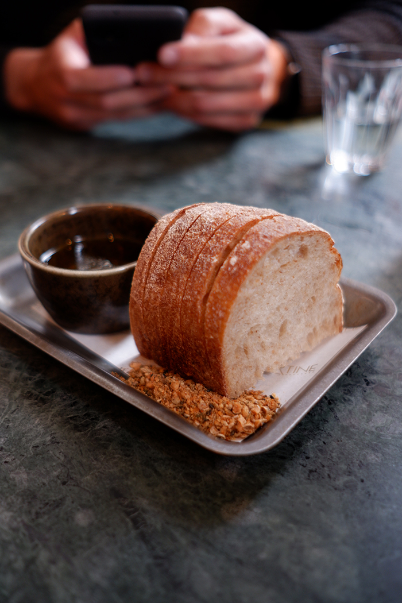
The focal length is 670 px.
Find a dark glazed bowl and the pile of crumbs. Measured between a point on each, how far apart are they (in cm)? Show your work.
Dark glazed bowl: at (88, 284), depth ≈ 36.7 cm
Pile of crumbs: at (204, 402), depth ≈ 33.0 cm
Difference in the image plane ≈ 8.7 cm
Depth difference = 36.7 - 33.0 = 3.7 cm
Straight-line distance = sqrt(difference in the image plane^2 + depth difference^2) = sqrt(8.7^2 + 3.7^2) = 9.5 cm
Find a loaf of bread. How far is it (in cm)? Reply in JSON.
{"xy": [234, 293], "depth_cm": 31.7}
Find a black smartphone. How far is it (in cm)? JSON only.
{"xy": [130, 32], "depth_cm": 58.8}
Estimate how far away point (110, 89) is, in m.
0.689
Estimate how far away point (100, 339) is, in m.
0.387
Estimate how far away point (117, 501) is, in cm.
29.7
